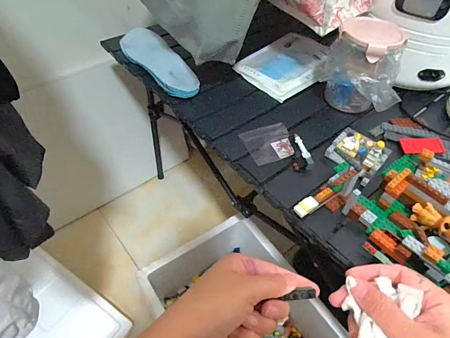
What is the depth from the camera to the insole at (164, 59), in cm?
67.3
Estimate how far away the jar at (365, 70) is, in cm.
56.7
